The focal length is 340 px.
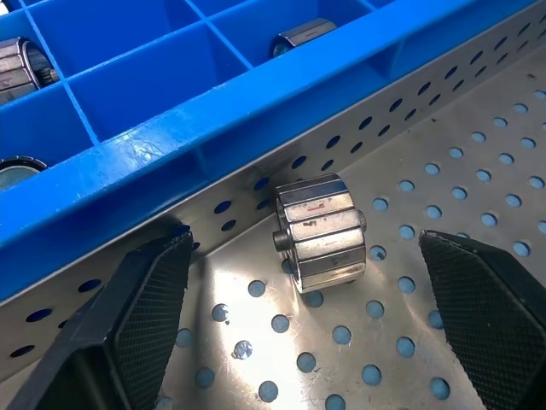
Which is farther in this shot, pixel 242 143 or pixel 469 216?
pixel 469 216

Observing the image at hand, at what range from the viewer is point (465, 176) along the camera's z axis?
0.147m

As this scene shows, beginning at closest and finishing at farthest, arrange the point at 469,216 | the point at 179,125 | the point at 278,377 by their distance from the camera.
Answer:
the point at 179,125, the point at 278,377, the point at 469,216

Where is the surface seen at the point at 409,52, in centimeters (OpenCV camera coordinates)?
(4.4, -4.7, 10.3)

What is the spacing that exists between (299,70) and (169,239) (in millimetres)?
54

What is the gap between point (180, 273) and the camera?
0.288 ft

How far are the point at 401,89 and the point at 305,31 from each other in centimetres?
4.5

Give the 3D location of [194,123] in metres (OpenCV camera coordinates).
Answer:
(-0.017, -0.018, 0.077)

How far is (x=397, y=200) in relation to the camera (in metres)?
0.140

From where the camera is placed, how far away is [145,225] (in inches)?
3.41

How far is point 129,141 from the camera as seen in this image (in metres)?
0.075

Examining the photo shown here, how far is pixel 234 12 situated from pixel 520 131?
0.142m

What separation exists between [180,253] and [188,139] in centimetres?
3.0

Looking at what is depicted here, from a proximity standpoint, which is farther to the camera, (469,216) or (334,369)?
(469,216)

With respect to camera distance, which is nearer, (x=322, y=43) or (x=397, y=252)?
(x=322, y=43)

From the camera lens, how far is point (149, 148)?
0.074 m

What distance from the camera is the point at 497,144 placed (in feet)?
0.508

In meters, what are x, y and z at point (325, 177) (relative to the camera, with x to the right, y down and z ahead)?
(0.019, -0.009, 0.111)

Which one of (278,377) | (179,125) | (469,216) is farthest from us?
(469,216)

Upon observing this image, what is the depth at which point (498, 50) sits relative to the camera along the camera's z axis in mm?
153

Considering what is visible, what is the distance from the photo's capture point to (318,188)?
109 mm

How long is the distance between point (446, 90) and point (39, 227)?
16.3 centimetres
